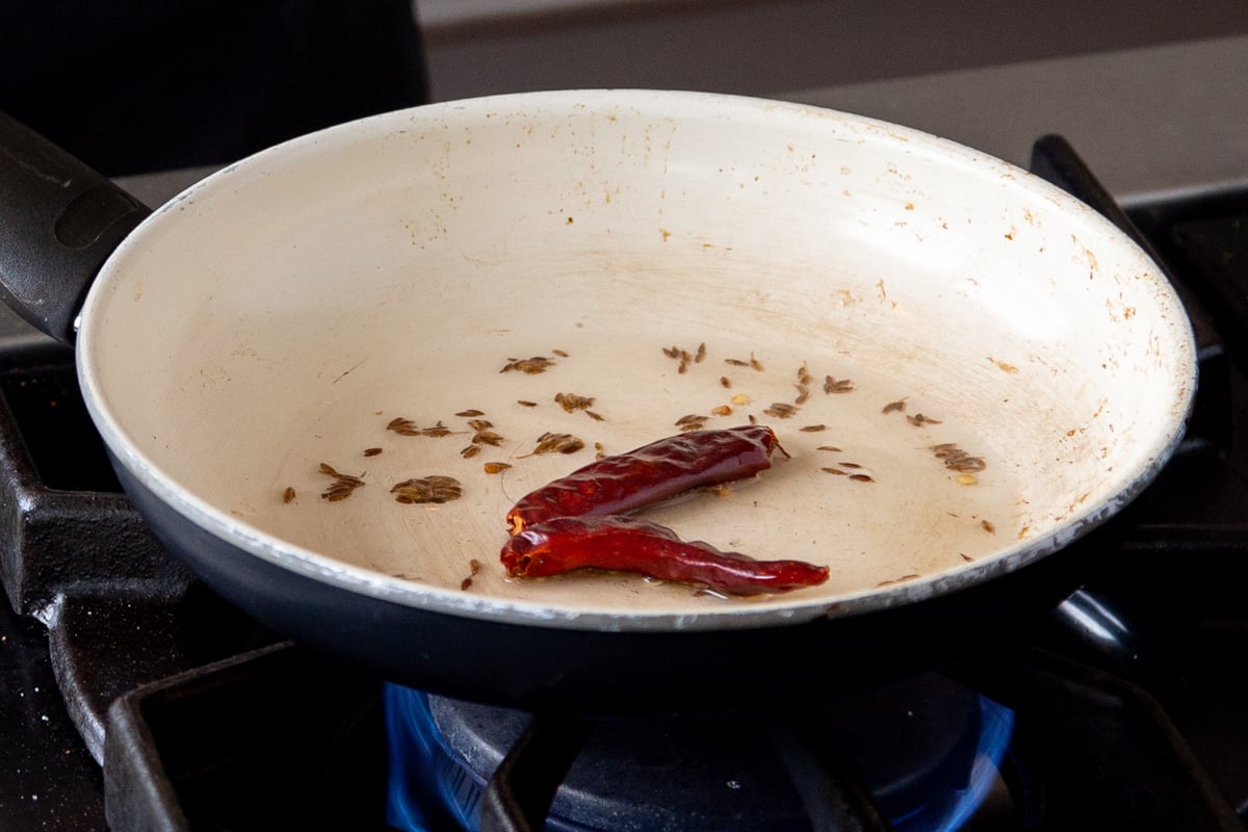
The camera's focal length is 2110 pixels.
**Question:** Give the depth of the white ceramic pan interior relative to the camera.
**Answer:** 17.5 inches

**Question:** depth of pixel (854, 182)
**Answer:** 17.3 inches

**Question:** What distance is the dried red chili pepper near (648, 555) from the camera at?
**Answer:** 14.3 inches

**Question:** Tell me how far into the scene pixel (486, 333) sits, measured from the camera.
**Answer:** 17.3 inches

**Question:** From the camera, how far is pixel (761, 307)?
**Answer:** 17.5 inches

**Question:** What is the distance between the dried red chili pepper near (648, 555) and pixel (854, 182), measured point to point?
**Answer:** 4.5 inches

